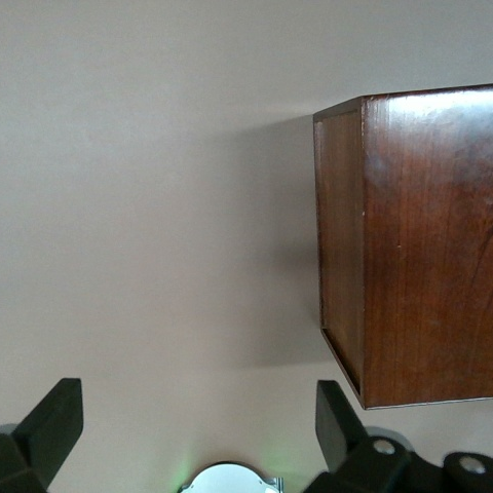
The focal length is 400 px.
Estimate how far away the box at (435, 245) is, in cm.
44.4
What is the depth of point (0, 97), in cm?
58.1
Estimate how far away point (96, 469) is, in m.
0.744
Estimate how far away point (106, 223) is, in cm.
62.8
